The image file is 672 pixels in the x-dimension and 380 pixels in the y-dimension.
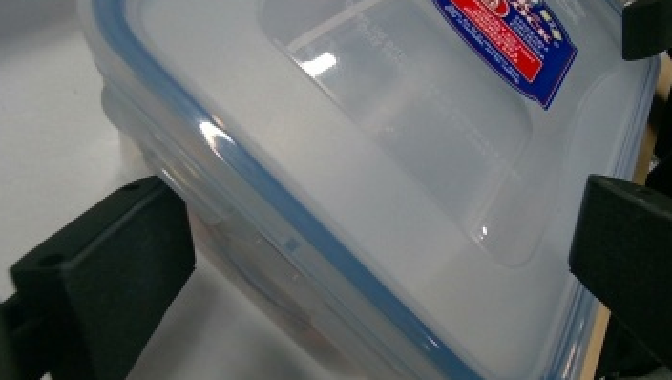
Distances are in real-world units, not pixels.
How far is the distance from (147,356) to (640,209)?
0.120 m

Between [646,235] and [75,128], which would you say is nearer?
[646,235]

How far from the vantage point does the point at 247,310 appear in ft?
0.412

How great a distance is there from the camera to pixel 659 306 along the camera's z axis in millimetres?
69

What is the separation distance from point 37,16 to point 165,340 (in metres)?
0.115

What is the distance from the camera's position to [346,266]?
0.071 m

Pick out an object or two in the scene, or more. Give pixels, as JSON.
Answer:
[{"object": "container", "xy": [359, 180]}]

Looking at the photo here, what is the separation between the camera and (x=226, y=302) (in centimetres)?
12.5

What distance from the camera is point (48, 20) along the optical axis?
0.142 metres

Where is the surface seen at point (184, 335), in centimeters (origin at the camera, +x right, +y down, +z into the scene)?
(-4.2, 4.1, 11.6)

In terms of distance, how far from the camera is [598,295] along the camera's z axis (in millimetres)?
83

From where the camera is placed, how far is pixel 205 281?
0.410 feet

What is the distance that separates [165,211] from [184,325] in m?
0.050

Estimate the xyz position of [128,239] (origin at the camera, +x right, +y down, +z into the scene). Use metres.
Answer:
(-0.035, 0.008, 0.071)

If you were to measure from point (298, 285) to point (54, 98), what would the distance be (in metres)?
0.109

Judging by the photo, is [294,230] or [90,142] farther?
[90,142]

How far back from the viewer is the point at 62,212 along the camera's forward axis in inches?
4.65

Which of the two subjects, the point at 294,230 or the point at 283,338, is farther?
the point at 283,338
